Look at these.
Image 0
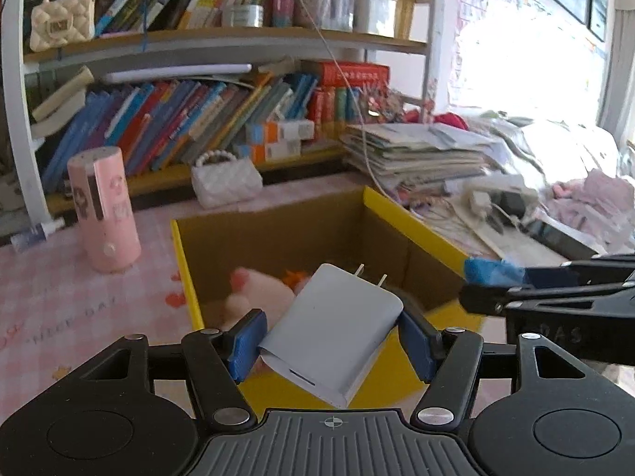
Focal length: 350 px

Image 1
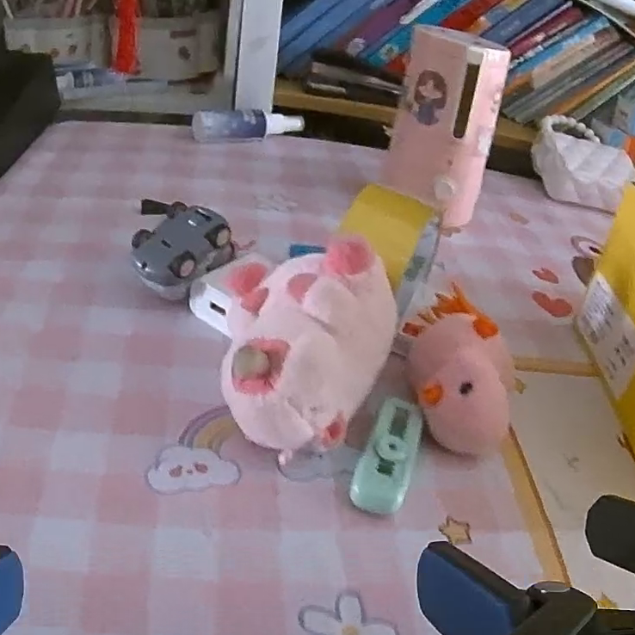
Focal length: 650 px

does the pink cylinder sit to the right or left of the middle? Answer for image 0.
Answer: left
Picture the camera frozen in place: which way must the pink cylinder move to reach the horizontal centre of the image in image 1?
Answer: left
